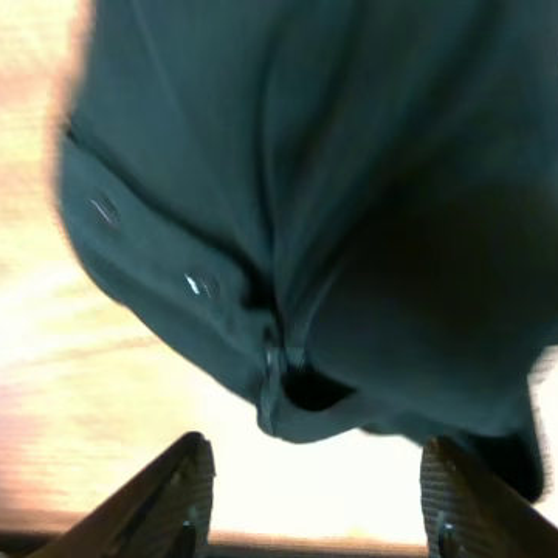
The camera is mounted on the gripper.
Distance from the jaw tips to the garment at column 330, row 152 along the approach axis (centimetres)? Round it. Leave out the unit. 12
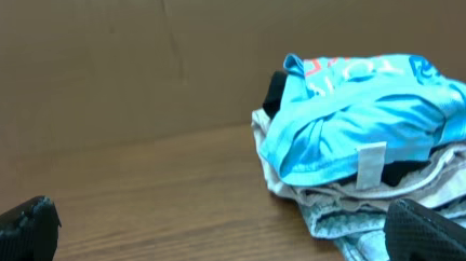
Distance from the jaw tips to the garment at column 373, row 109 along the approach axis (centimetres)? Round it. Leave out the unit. 24
